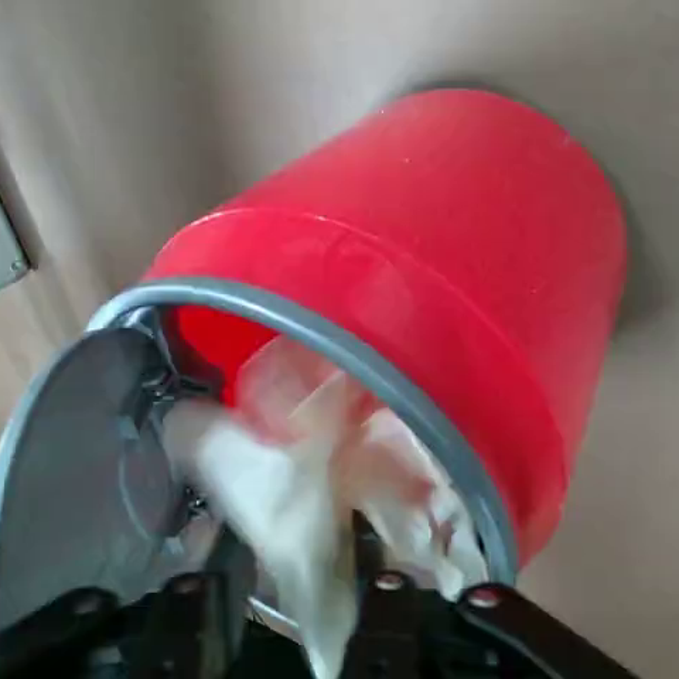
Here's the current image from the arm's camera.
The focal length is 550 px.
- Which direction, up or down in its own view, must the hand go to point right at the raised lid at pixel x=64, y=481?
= up
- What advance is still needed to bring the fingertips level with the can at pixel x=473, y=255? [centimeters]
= 1.6
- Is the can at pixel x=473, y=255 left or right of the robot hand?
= right
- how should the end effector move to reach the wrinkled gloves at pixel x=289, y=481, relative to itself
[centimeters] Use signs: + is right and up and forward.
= (-0.4, +1.7, -0.3)
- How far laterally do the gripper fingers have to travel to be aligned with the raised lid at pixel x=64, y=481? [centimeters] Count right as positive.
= -6.4
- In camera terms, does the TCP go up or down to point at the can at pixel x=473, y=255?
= up
